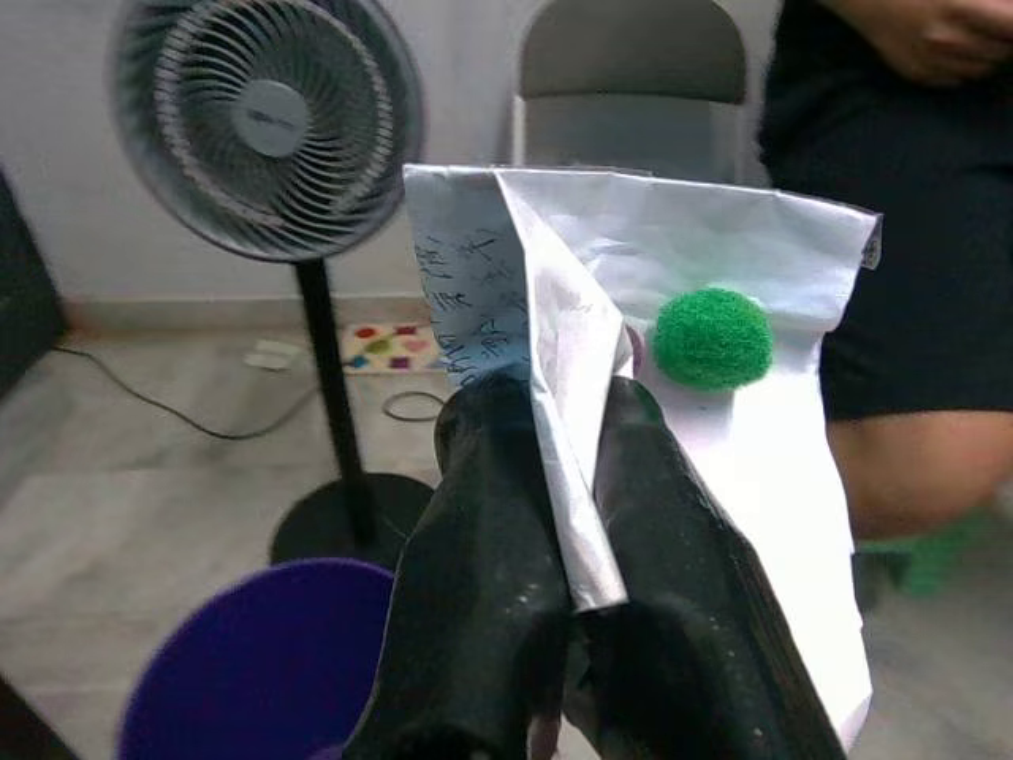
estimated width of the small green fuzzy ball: 0.020 m
